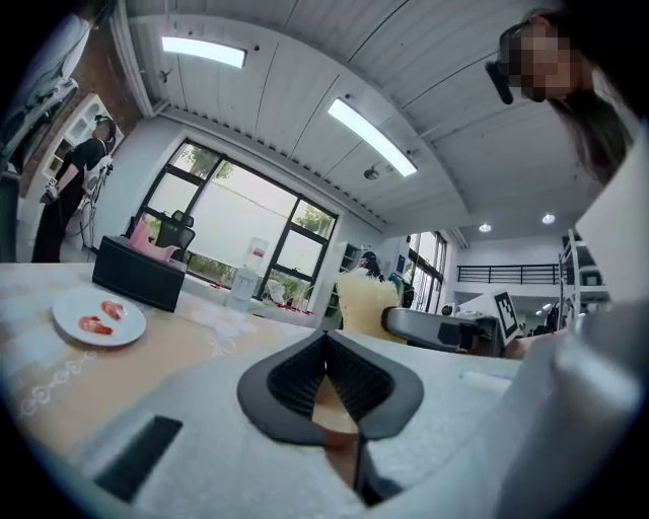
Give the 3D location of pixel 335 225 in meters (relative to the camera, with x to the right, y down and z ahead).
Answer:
(0.238, -0.707, 3.514)

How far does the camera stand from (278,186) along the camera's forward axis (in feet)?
9.734

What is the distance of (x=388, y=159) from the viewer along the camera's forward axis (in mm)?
1609

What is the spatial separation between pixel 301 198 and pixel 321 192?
1.533 feet

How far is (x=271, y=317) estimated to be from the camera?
230.8 cm

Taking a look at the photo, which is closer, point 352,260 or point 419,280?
point 352,260

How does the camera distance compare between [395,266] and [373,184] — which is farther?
[395,266]

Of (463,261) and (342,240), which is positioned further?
(463,261)

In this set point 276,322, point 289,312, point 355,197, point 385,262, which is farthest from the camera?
point 385,262

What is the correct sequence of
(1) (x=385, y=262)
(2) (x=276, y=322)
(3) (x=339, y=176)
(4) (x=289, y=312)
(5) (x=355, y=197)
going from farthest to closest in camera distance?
(1) (x=385, y=262) > (5) (x=355, y=197) > (3) (x=339, y=176) > (4) (x=289, y=312) > (2) (x=276, y=322)

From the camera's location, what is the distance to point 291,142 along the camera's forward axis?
223.5 centimetres

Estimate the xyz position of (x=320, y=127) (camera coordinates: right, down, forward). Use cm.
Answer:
(-5.6, -184.9, 182.1)

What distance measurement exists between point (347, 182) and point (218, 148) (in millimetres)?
2636

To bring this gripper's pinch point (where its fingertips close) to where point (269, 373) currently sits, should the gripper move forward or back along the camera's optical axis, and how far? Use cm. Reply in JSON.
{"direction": "back", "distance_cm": 5.1}

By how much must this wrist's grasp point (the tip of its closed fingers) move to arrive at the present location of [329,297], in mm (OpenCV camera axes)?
(64, 669, 2486)

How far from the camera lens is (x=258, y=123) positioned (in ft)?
6.329

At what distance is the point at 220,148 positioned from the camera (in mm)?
2243

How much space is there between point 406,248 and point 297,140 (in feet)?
12.364

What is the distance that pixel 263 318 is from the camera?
20.02 inches

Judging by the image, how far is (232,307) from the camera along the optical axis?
6.374 ft

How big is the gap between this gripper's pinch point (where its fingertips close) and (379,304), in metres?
0.065

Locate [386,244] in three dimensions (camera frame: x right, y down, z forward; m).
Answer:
(1.646, -0.295, 3.904)

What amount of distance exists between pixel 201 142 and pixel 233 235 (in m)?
2.051

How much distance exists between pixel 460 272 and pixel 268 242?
17.660ft

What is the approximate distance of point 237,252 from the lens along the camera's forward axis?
2570mm

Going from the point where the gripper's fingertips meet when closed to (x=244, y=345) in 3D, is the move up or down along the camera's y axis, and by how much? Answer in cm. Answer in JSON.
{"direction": "down", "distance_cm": 14.4}

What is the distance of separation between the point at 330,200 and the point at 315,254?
122.5 cm
